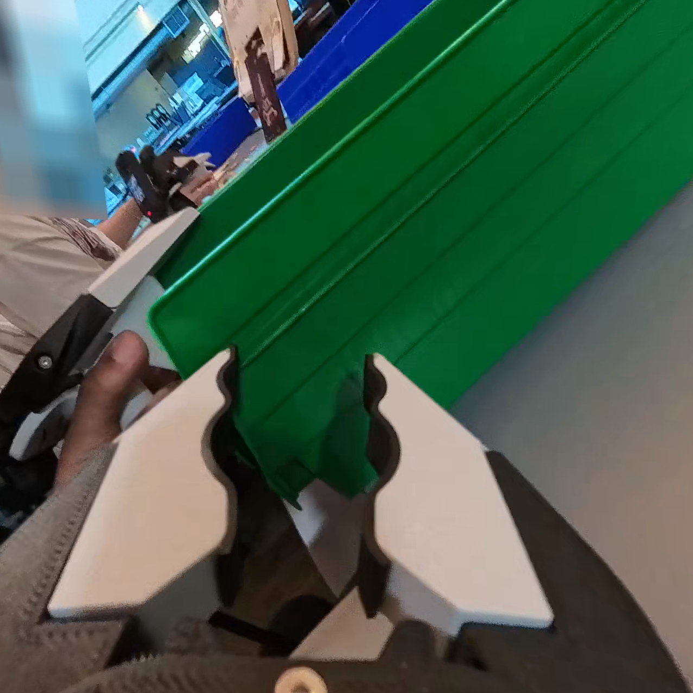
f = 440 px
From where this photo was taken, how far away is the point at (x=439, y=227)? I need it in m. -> 0.18 m
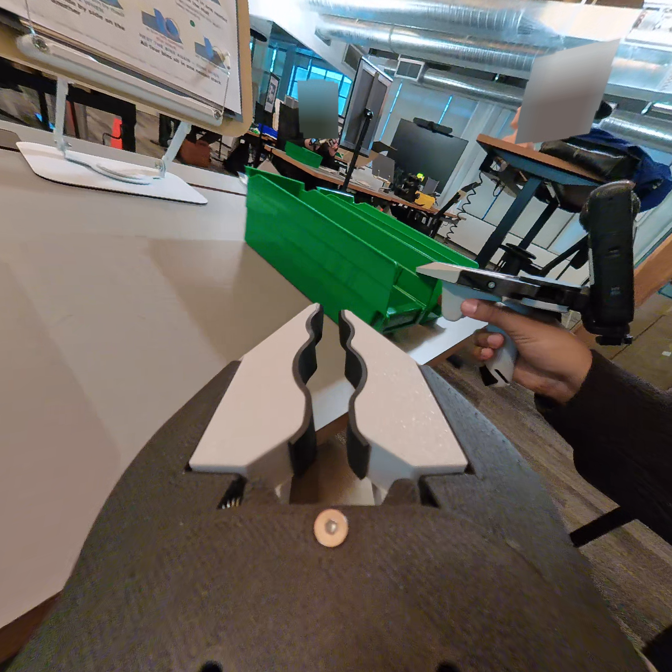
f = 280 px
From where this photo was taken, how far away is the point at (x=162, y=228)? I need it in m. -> 0.38 m
